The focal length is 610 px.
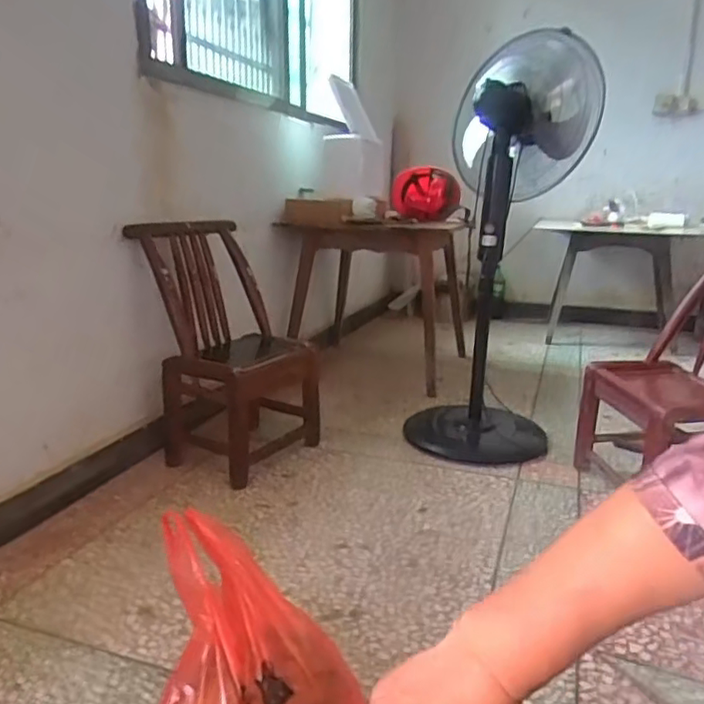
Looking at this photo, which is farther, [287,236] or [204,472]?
[287,236]

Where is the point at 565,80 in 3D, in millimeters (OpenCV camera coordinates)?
(572, -727, 1647)

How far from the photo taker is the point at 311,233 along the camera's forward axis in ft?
6.777

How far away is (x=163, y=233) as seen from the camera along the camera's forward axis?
5.052 feet

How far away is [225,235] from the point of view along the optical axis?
5.526 ft

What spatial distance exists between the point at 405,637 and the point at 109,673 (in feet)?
1.562

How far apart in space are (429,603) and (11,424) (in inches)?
36.73

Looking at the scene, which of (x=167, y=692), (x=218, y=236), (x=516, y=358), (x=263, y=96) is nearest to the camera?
(x=167, y=692)

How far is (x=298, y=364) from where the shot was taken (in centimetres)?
165.3

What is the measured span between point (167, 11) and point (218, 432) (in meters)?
1.155

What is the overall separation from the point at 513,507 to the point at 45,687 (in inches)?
39.54

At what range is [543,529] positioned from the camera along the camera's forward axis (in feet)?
4.444

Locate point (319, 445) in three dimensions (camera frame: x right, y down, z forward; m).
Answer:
(-0.094, 0.270, 1.768)

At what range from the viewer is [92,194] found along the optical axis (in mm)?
1417

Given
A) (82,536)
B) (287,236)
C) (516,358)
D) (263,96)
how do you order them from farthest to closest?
(516,358)
(287,236)
(263,96)
(82,536)

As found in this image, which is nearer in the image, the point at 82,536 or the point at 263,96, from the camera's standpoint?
the point at 82,536

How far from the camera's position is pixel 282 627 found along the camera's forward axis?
783 millimetres

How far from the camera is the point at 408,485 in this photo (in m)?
1.545

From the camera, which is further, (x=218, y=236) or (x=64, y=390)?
(x=218, y=236)

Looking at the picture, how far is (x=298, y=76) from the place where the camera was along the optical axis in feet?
7.686

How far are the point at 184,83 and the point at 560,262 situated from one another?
188.0 cm

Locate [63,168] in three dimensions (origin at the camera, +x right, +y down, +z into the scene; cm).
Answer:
(-63.9, -40.6, 136.2)

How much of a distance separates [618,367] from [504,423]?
41.6 cm
